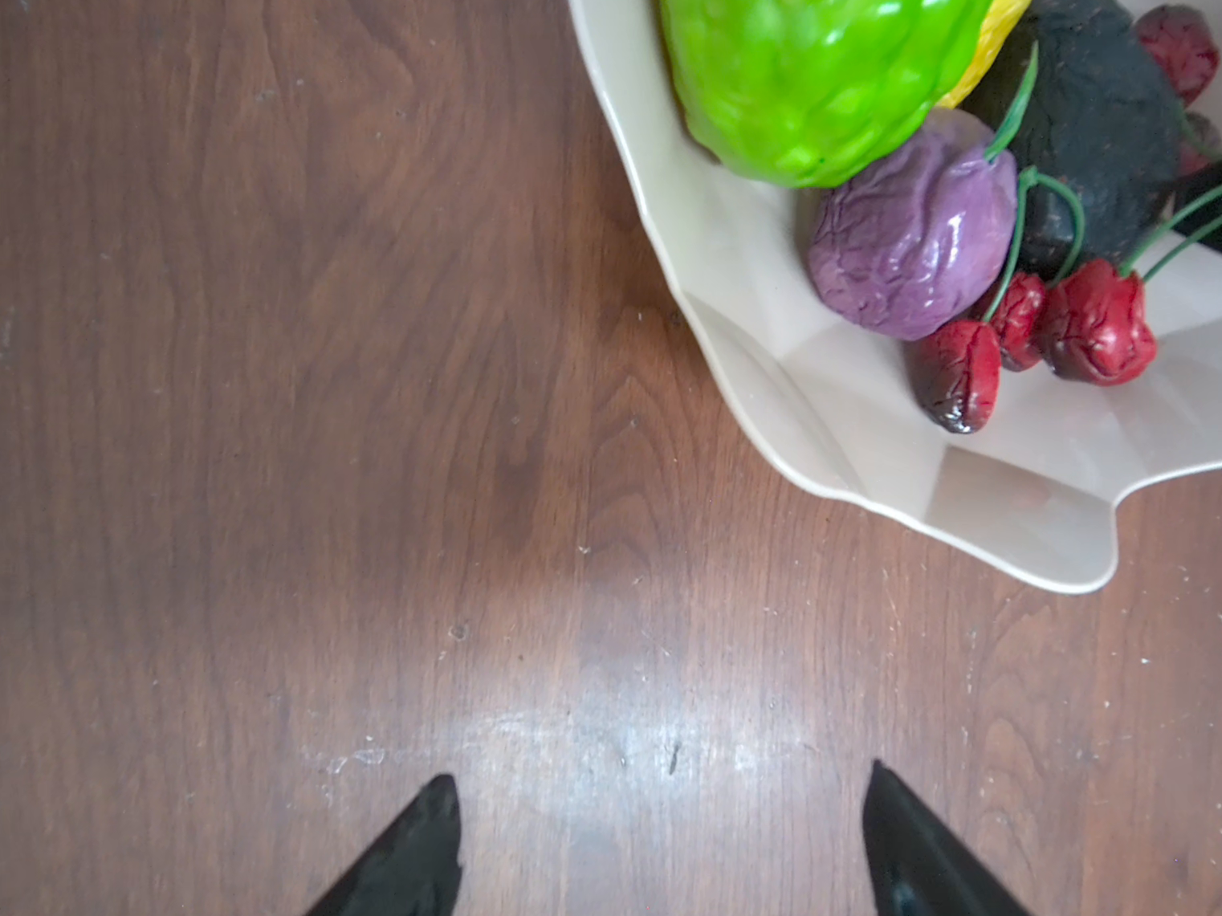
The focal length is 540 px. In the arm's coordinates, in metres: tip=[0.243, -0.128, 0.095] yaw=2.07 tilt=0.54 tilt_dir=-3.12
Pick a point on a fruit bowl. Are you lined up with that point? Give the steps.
Fruit bowl: at (1018, 491)
Where the gripper would land: (593, 654)
Error right in the image ≈ 0.124 m
Error up in the image ≈ 0.048 m
Image right, in the arm's axes = (cos(yaw), sin(yaw)) = (cos(2.07), sin(2.07)) = (-0.479, 0.878)
Image up, in the arm's axes = (-sin(yaw), cos(yaw)) = (-0.878, -0.479)
Move = error right * image right + error up * image up = 0.124 * (-0.479, 0.878) + 0.048 * (-0.878, -0.479) = (-0.102, 0.086) m
Target = tip + move = (0.243, -0.128) + (-0.102, 0.086) = (0.141, -0.042) m
Distance to move = sqrt((-0.102)^2 + 0.086^2) = 0.133 m
Lined up (within 0.02 m)? 0.133 >= 0.02, so no
